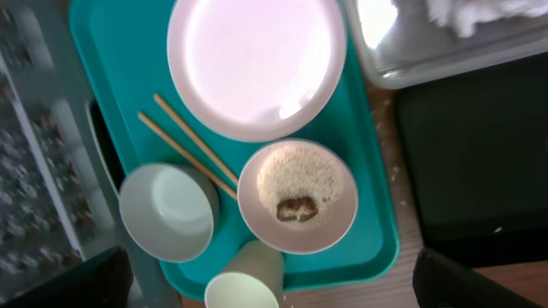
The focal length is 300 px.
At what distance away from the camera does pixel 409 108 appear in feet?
0.961

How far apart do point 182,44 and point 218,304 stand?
276mm

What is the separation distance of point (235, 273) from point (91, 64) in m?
0.298

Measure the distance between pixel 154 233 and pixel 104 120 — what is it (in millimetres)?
153

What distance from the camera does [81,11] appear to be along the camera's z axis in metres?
0.343

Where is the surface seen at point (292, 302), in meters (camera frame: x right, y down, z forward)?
(0.024, 0.191, 0.381)

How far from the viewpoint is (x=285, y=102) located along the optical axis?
318 millimetres

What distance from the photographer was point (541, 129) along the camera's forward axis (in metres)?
0.272

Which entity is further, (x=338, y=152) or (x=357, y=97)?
(x=338, y=152)

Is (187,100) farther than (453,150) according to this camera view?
Yes

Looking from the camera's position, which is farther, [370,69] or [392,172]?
[392,172]

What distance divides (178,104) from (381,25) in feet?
0.768

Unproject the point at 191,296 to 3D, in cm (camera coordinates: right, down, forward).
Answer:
(-11.0, 19.1, 39.4)

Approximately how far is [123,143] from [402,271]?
1.207 ft

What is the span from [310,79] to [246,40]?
8.0cm

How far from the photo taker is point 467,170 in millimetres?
294

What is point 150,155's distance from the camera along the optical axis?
1.229 feet

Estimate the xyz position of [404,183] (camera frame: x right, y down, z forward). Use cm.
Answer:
(13.7, 3.1, 31.3)

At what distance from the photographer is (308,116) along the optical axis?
30.3 centimetres

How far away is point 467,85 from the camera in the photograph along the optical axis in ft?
0.911

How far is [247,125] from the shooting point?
33.0cm
